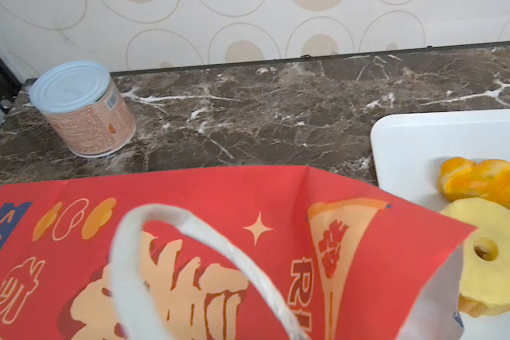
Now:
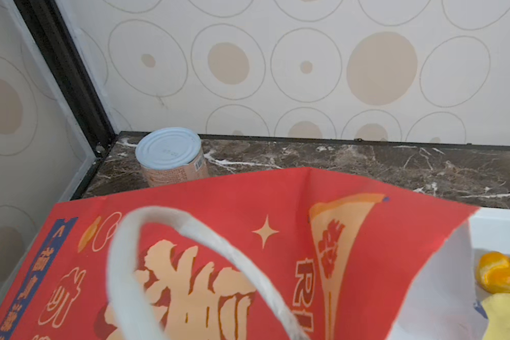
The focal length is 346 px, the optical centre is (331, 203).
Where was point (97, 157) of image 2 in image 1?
[5, 113]
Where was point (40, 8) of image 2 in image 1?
out of view
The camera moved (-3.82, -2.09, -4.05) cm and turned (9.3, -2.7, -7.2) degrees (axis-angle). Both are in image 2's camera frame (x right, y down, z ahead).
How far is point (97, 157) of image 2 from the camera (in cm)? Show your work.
Match in image 1: (5, 113)
Lens distortion: small
Corrected for the turn = (5, 113) rotated by (-9.3, 2.7, 7.2) degrees = (54, 138)
Shift in x = 54 − 97 = -43 px
Pixels from centre = 54 − 331 = -277 px
Depth = (focal length × move right − pixels from centre × move ahead) ÷ shift = (346 × (-3.82) − (-277) × (-4.05)) ÷ (-43) = (-1321.72 − 1121.85) ÷ (-43) = -2443.57 ÷ (-43) = 56.8 cm
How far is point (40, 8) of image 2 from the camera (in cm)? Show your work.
Match in image 1: out of view, so can't triangulate
Depth by eye ≈ 40.9 cm
